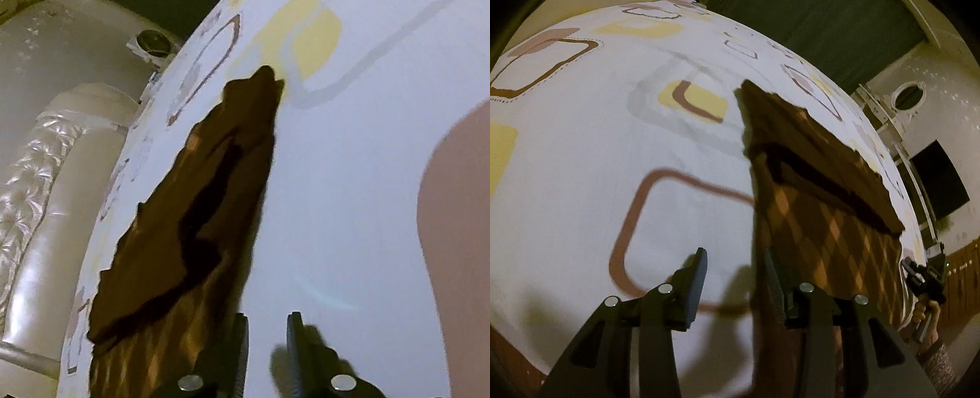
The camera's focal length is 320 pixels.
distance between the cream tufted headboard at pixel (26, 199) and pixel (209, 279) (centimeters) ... 143.7
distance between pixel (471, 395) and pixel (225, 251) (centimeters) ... 13.8
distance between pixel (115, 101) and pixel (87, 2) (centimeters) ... 161.2
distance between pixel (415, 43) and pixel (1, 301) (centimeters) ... 135.5
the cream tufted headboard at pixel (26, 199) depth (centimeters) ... 121.5
